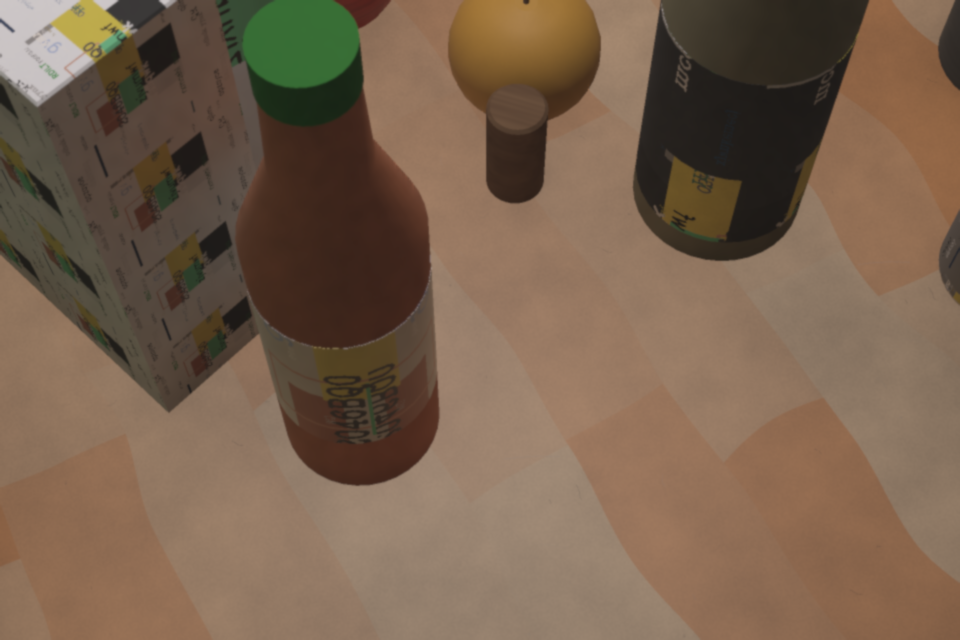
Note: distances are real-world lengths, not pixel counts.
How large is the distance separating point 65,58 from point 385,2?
25.2 cm

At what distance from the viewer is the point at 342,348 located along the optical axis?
48.6cm

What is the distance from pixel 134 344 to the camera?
1.824 ft

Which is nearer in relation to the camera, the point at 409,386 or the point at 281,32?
the point at 281,32

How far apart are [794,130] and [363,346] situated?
0.18 m

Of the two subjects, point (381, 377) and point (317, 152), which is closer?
point (317, 152)

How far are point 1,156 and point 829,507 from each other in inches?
12.70

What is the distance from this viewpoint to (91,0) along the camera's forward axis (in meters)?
0.44

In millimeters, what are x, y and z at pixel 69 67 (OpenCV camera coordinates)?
(-113, -70, 429)

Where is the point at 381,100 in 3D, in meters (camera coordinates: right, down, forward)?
(-0.043, -0.095, 0.672)

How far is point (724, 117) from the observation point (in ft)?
1.80

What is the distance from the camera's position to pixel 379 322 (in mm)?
479

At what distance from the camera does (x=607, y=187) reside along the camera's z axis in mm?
651

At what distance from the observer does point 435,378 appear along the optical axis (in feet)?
1.84

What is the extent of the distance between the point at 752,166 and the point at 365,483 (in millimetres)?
187

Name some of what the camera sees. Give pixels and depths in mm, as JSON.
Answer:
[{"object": "cylinder", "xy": [516, 142], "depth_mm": 606}]

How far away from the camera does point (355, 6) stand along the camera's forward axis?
649 mm
